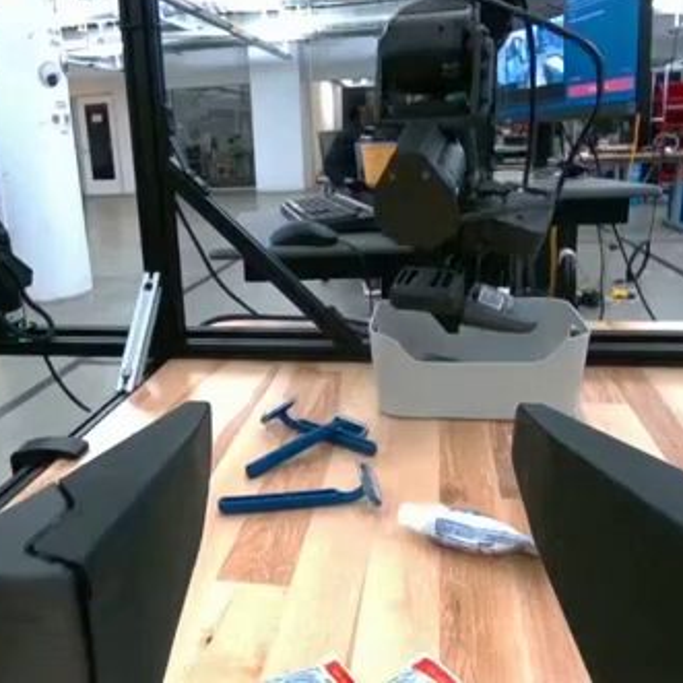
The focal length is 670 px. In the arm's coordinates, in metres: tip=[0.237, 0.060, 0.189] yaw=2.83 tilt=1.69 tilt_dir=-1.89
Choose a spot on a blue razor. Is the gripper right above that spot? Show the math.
Blue razor: at (314, 498)
Where the gripper would land: below the image
Offset right in the image ≈ -0.010 m
Offset up in the image ≈ 0.331 m
Image right, in the arm's axes = (cos(yaw), sin(yaw)) = (cos(2.83), sin(2.83)) = (-0.952, 0.307)
Image up, in the arm's axes = (-sin(yaw), cos(yaw)) = (-0.307, -0.952)
Move = offset right × image right + offset up × image up = -0.010 × (-0.952, 0.307) + 0.331 × (-0.307, -0.952) = (-0.092, -0.318) m
Goal = tip + move = (0.237, 0.060) + (-0.092, -0.318) = (0.145, -0.258) m
Length of the move = √((-0.092)² + (-0.318)²) = 0.331 m
Lined up (within 0.02 m)? 0.331 ≥ 0.02, so no
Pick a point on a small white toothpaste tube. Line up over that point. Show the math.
Small white toothpaste tube: at (461, 529)
Where the gripper would land: below the image
Offset right in the image ≈ 0.081 m
Offset up in the image ≈ 0.269 m
Image right, in the arm's axes = (cos(yaw), sin(yaw)) = (cos(2.83), sin(2.83)) = (-0.952, 0.307)
Image up, in the arm's axes = (-sin(yaw), cos(yaw)) = (-0.307, -0.952)
Move = offset right × image right + offset up × image up = 0.081 × (-0.952, 0.307) + 0.269 × (-0.307, -0.952) = (-0.160, -0.231) m
Goal = tip + move = (0.237, 0.060) + (-0.160, -0.231) = (0.077, -0.171) m
Length of the move = √((-0.160)² + (-0.231)²) = 0.281 m
Lined up before moving (within 0.02 m)? 0.281 ≥ 0.02, so no
